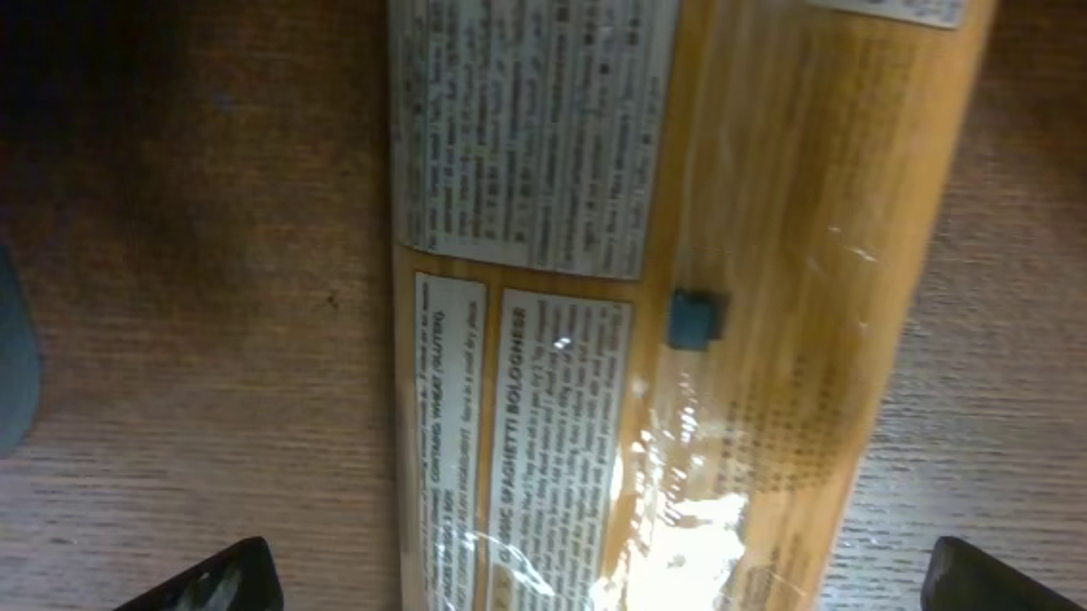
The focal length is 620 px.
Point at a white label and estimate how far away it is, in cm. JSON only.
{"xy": [564, 338], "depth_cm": 9.1}
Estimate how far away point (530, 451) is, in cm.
9.7
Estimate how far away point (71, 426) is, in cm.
13.3
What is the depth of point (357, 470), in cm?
13.8
